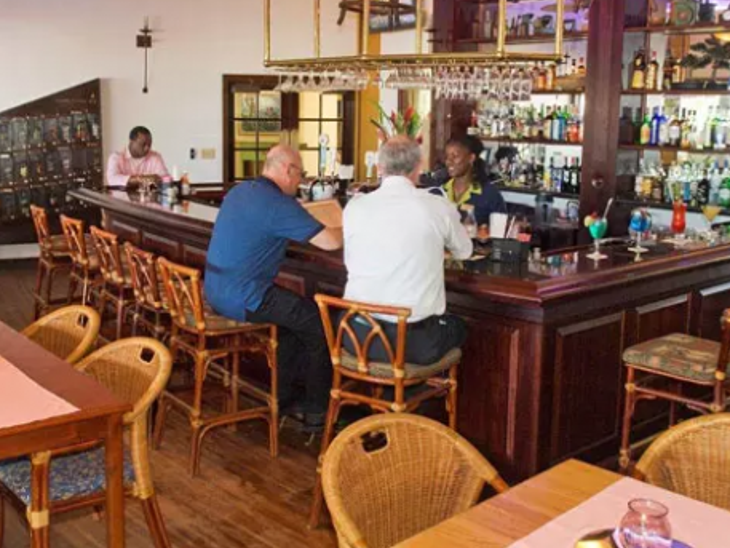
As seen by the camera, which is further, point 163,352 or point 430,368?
point 430,368

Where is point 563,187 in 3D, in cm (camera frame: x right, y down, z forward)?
(165, -72, 813)

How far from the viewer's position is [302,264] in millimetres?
5119

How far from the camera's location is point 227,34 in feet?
35.8

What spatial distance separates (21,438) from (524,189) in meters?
6.28

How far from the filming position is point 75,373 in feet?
10.3

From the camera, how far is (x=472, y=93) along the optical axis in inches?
239

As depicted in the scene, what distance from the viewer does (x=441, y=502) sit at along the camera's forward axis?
2585 mm

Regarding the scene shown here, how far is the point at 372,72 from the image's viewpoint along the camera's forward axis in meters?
6.24

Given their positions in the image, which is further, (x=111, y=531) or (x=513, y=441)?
(x=513, y=441)

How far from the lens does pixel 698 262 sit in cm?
471

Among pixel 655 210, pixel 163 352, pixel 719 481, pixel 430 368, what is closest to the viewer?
pixel 719 481

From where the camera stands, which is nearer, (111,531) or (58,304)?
(111,531)

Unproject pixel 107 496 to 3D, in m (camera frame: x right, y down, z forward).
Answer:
(-0.79, 0.69, 3.00)

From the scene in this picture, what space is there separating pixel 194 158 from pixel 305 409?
643cm

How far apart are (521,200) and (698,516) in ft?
21.1

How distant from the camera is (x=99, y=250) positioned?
19.7 ft

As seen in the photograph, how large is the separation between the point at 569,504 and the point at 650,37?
5.92 m

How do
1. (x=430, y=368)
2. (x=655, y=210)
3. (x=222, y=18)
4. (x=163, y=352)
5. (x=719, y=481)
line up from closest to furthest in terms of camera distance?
1. (x=719, y=481)
2. (x=163, y=352)
3. (x=430, y=368)
4. (x=655, y=210)
5. (x=222, y=18)

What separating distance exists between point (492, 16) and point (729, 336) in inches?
212

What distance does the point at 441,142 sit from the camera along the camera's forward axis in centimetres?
882

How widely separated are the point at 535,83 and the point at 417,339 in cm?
484

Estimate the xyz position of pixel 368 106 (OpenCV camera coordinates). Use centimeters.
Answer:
(4, -202, 1174)
